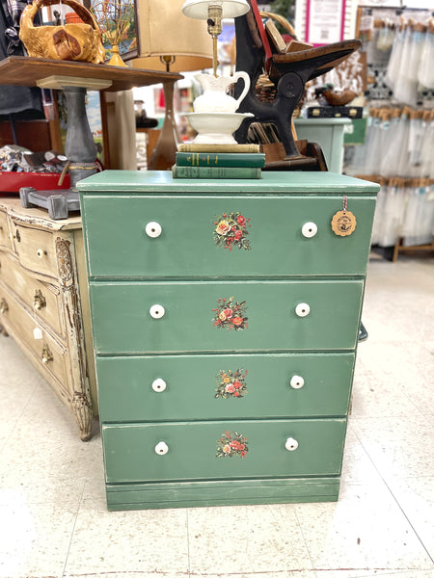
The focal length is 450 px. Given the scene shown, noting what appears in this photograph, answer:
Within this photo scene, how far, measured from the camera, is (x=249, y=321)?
1.25 metres

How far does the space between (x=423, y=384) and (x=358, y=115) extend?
144cm

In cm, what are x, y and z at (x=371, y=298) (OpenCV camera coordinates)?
(118, 7, 341)

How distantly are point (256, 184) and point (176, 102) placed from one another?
461cm

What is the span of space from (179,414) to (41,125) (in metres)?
1.76

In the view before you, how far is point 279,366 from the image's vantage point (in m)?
1.32

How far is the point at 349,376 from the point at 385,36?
3.69 meters

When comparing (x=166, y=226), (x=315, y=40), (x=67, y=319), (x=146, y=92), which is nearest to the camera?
(x=166, y=226)

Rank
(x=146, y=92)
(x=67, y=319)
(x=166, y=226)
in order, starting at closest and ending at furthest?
1. (x=166, y=226)
2. (x=67, y=319)
3. (x=146, y=92)

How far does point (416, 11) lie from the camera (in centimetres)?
394

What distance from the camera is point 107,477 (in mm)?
1403

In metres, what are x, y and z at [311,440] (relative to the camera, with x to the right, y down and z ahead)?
(0.30, 0.48, 1.41)

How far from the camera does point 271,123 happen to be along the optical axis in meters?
1.67

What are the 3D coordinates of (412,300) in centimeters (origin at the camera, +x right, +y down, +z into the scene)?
(148, 8, 338)

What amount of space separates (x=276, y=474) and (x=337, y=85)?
3.46m

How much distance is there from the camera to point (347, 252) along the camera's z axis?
1213mm

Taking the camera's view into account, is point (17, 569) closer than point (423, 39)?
Yes

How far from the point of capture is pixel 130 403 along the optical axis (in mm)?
1326

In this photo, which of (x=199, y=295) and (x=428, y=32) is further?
(x=428, y=32)

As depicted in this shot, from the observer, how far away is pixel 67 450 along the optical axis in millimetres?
1731

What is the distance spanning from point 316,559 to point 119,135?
1929mm

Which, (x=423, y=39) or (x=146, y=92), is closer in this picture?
(x=423, y=39)

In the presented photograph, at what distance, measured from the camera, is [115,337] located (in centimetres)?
125
